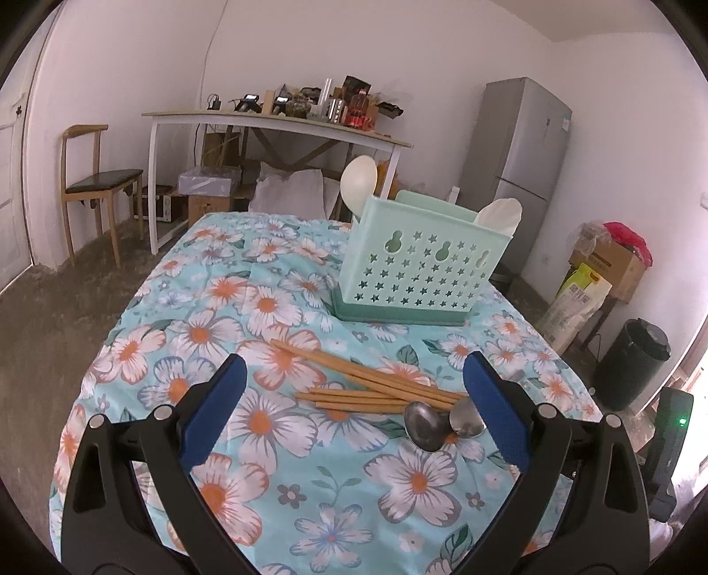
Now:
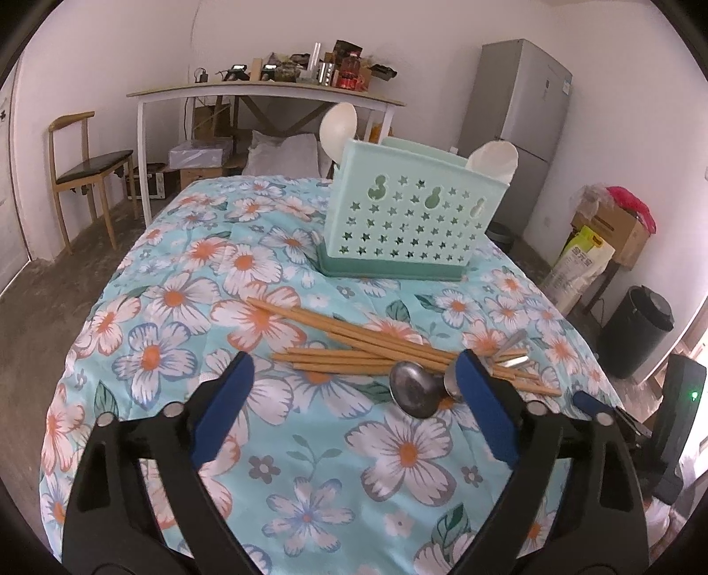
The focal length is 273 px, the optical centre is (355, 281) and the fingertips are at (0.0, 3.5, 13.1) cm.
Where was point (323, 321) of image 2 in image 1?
[341, 364]
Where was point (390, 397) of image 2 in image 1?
[404, 432]
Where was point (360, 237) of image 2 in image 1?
[374, 286]
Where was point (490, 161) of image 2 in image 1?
[497, 217]
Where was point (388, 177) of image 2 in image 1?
[404, 232]
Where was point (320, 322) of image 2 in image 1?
[338, 365]
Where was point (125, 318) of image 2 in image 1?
[150, 349]
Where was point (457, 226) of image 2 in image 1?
[463, 276]
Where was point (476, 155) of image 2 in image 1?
[484, 212]
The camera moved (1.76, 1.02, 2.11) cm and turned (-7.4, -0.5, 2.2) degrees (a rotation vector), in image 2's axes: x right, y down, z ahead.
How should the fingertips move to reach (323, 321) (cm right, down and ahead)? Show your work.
Same point in image 1: (341, 364)
Lens distortion: small
With the camera's turn undone = (341, 364) rotated by (7.4, 0.5, -2.2) degrees = (346, 327)
Parallax in x = 346 − 323 = 23 px
Pixels from centre = 346 − 355 = -9 px
Depth = (focal length × move right − pixels from centre × move ahead) ÷ parallax = (273 × 1.76 − (-9) × 2.11) ÷ 23 = (480.48 − (-18.99)) ÷ 23 = 499.47 ÷ 23 = 21.7 cm
Right of the camera = (x − centre x) × depth ÷ focal length = (323 − 355) × 21.7 ÷ 273 = -2.5 cm
Down from the camera = (y − centre y) × depth ÷ focal length = (321 − 281) × 21.7 ÷ 273 = 3.2 cm
Offset = (right, down, depth) − fingertips = (-2.5, 3.2, 21.7) − (0.0, 3.5, 13.1) = (-2.5, -0.3, 8.6) cm
Would closing now pinch that exact spot? no
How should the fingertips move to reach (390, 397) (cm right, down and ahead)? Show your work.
Same point in image 1: (404, 432)
Lens distortion: too large to triangulate
Estimated depth ≈ 17.4 cm
Right of the camera ≈ 2.4 cm
Down from the camera ≈ 7.9 cm
Offset = (right, down, depth) − fingertips = (2.4, 7.9, 17.4) − (0.0, 3.5, 13.1) = (2.4, 4.4, 4.3) cm
Would closing now pinch that exact spot? no
